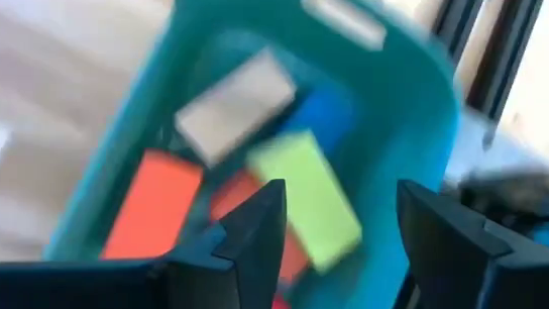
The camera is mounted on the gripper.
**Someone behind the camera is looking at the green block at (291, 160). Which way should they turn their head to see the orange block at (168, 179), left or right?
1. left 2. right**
1

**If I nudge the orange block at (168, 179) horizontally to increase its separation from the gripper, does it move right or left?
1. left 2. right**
1

